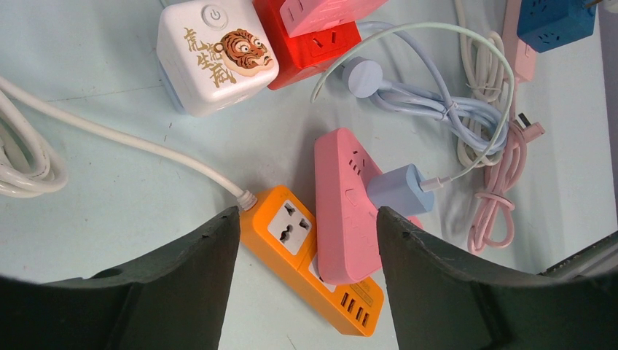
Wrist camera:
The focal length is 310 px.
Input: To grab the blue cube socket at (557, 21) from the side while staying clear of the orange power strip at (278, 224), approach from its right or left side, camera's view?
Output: right
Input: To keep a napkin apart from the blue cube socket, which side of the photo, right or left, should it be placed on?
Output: left
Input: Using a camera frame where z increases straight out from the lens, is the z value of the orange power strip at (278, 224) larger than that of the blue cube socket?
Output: no
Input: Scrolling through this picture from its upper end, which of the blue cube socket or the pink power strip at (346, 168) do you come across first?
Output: the blue cube socket
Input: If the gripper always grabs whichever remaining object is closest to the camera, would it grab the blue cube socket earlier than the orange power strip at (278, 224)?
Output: no
